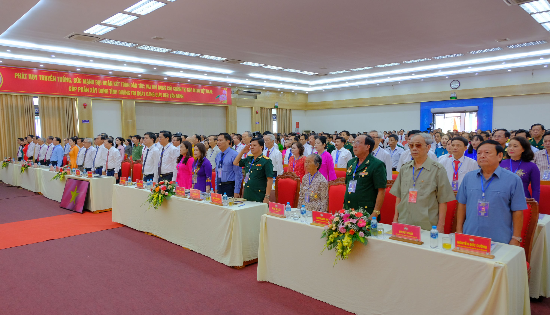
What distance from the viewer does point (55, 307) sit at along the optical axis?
2.87 metres

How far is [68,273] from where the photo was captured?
11.7ft

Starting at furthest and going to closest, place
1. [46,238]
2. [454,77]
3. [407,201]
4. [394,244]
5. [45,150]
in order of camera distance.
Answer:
[454,77] → [45,150] → [46,238] → [407,201] → [394,244]

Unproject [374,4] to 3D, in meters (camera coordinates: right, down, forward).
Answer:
(1.91, -2.93, 6.27)

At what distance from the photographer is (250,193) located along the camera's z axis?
4148 mm

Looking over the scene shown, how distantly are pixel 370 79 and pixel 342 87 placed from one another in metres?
2.05

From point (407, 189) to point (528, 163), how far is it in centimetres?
156

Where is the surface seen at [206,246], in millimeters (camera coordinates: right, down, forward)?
(-818, 1063, 3912)

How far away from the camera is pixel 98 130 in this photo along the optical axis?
503 inches

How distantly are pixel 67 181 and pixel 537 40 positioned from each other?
1250cm

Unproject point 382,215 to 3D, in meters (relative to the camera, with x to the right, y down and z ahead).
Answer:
(1.11, 0.59, 3.40)

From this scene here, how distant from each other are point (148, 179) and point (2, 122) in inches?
318

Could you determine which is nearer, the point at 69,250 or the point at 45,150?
the point at 69,250

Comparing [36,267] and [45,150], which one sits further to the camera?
[45,150]

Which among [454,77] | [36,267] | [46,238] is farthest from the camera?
[454,77]

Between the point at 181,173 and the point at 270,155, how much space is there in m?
1.89

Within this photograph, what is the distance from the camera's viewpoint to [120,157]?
285 inches

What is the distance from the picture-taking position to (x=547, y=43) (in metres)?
9.65

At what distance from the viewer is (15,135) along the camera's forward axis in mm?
11219

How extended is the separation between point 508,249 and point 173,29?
25.1ft

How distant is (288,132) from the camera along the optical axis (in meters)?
19.5

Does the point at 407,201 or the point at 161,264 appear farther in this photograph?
the point at 161,264

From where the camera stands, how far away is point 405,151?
6.07 m
